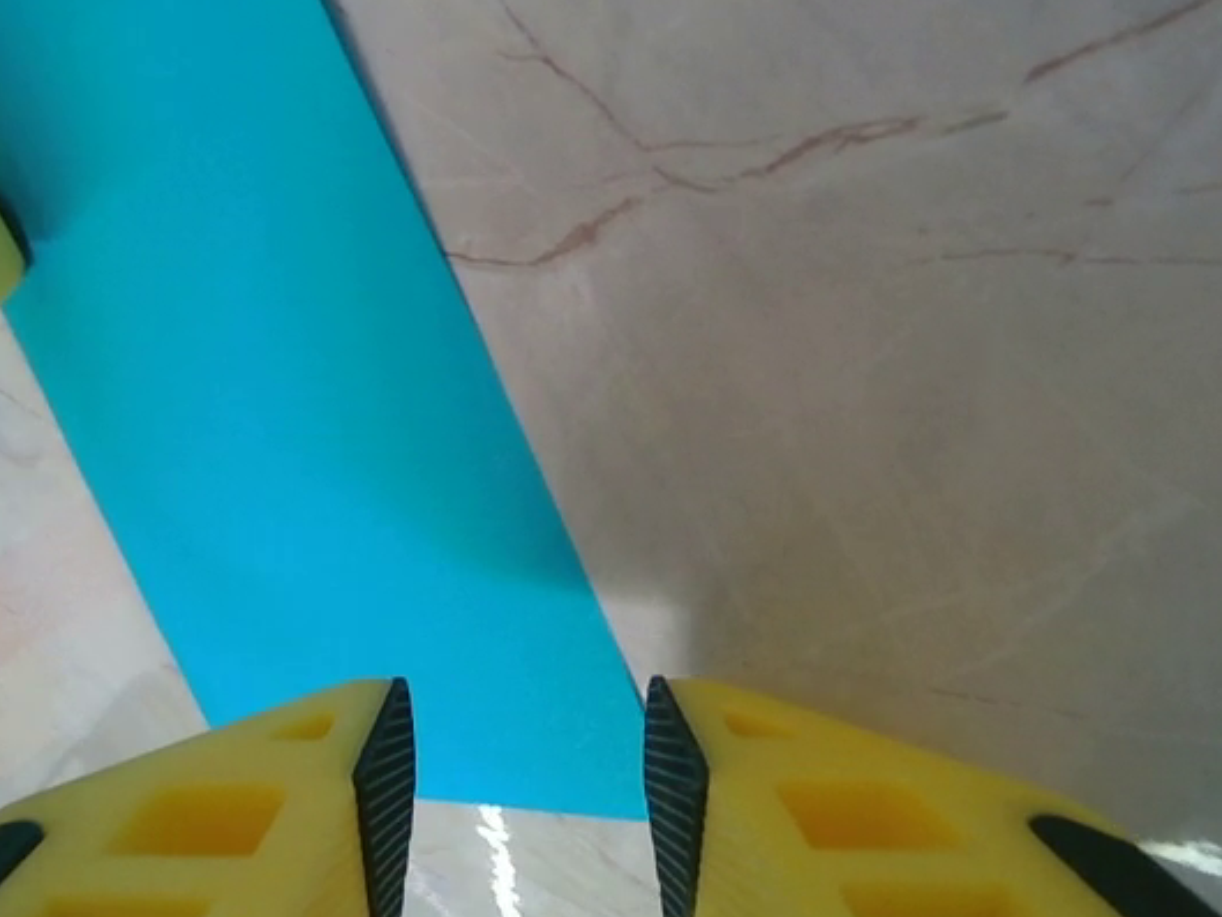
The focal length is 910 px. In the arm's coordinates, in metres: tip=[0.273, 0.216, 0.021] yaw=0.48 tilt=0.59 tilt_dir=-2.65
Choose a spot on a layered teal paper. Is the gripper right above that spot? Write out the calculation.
Layered teal paper: at (75, 19)
Where the gripper would land: (590, 650)
Gap right in the image ≈ -0.071 m
Gap up in the image ≈ 0.064 m
Image right, in the arm's axes = (cos(yaw), sin(yaw)) = (cos(0.48), sin(0.48)) = (0.887, 0.462)
Image up, in the arm's axes = (-sin(yaw), cos(yaw)) = (-0.462, 0.887)
Move = gap right * image right + gap up * image up = -0.071 * (0.887, 0.462) + 0.064 * (-0.462, 0.887) = (-0.093, 0.024) m
Goal = tip + move = (0.273, 0.216) + (-0.093, 0.024) = (0.180, 0.240) m
Length of the move = sqrt((-0.093)^2 + 0.024^2) = 0.096 m
Lined up (within 0.02 m)? 0.096 >= 0.02, so no
